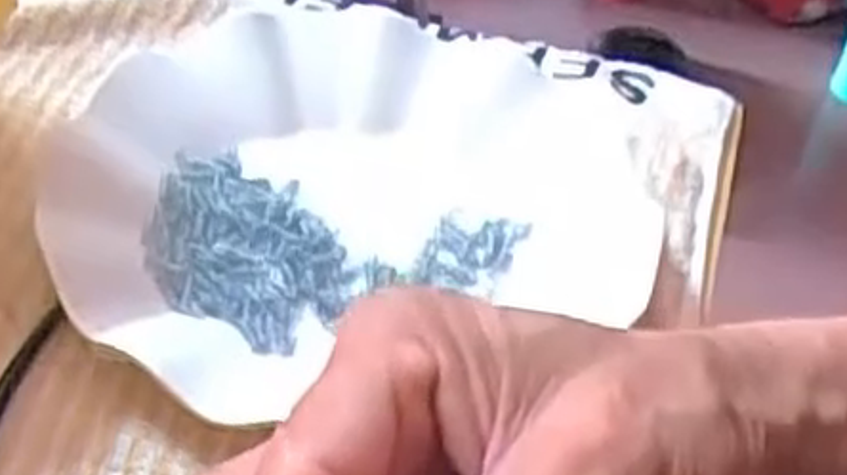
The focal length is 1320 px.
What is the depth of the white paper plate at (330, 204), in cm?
42.5
